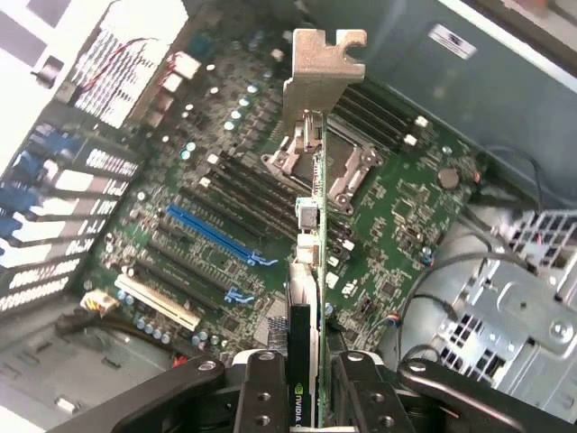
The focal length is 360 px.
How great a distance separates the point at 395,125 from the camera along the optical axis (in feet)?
1.124

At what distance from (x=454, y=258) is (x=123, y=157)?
29.6 cm

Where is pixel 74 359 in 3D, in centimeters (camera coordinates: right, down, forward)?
(-16.1, 10.4, 26.4)

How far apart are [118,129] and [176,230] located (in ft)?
0.336

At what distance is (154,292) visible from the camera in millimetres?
337

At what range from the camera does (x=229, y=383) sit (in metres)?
0.098

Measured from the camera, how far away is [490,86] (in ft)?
0.831

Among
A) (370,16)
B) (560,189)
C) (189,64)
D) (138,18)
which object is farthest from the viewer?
(560,189)

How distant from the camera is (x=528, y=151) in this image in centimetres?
30.2

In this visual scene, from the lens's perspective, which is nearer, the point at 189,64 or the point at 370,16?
the point at 370,16

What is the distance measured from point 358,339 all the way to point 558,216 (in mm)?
215

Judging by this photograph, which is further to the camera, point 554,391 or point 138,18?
point 554,391

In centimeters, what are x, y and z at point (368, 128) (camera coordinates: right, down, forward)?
(7.8, -8.9, 34.2)

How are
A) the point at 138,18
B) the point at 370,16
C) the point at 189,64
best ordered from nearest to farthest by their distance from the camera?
the point at 138,18 → the point at 370,16 → the point at 189,64

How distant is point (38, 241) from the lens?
24.8cm

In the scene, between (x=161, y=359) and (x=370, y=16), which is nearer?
(x=370, y=16)

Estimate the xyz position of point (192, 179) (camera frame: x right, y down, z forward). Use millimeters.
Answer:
(-91, -39, 340)

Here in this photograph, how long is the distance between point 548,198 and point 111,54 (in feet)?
1.323

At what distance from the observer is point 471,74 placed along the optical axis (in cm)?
25.5

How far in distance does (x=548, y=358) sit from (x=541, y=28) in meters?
0.237

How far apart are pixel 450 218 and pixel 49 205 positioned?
1.121ft

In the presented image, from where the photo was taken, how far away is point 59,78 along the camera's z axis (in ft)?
0.622

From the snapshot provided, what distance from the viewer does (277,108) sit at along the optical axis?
33.9 centimetres
